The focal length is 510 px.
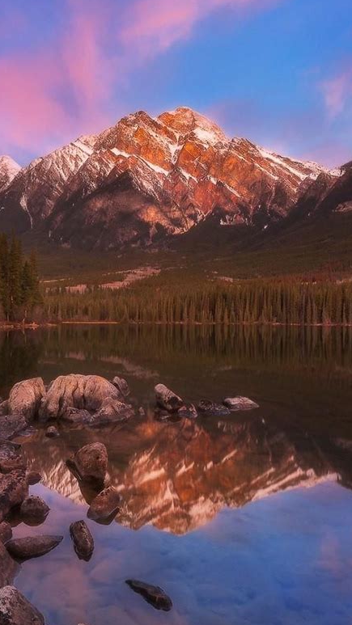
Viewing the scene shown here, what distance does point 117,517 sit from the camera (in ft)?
49.9

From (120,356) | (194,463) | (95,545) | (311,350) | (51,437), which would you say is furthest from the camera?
(311,350)

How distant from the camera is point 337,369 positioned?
54318 mm

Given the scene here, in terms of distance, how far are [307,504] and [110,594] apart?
305 inches

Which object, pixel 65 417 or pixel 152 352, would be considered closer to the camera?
pixel 65 417

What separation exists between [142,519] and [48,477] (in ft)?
18.1

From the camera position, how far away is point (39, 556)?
12980 millimetres

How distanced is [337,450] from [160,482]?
355 inches

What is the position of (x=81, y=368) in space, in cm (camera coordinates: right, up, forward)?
(-953, -567, 5099)

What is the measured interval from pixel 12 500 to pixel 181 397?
2091 centimetres

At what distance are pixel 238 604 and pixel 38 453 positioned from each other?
13411mm

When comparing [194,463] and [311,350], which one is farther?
[311,350]

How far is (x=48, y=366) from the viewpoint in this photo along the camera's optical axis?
51.4 metres

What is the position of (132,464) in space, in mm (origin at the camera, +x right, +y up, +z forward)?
(-1752, -6118, 20254)

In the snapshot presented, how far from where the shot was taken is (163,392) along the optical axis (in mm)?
31648

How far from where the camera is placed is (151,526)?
14.6 m

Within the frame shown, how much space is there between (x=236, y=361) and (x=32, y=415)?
35.6 meters

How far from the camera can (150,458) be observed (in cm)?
2090

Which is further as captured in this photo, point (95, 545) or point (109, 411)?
point (109, 411)

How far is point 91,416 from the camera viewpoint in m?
28.4

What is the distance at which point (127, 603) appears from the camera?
424 inches

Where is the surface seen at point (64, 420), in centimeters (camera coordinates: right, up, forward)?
(-627, -607, 2837)

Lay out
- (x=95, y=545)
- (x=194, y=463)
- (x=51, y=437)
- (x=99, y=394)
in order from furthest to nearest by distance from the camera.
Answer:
(x=99, y=394) > (x=51, y=437) > (x=194, y=463) > (x=95, y=545)
